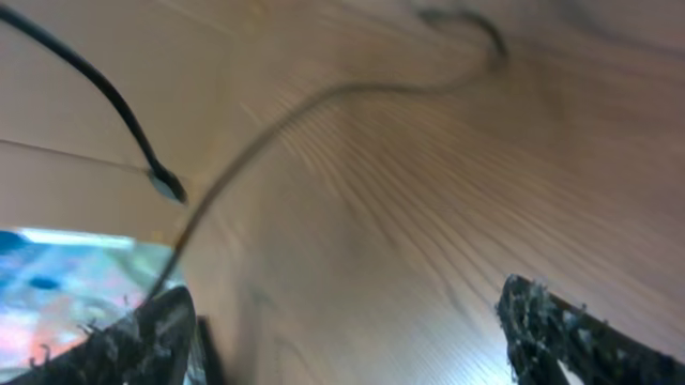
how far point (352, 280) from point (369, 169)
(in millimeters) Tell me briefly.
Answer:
Measured point to point, point (352, 280) and point (369, 169) are 124 mm apart.
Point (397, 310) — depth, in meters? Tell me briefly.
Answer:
From the lens, point (397, 310) is about 0.321 m away.
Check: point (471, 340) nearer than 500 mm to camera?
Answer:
yes
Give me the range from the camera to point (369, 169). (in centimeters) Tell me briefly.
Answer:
Looking through the camera, point (369, 169) is about 39.0 cm away.
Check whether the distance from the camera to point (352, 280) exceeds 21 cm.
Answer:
yes
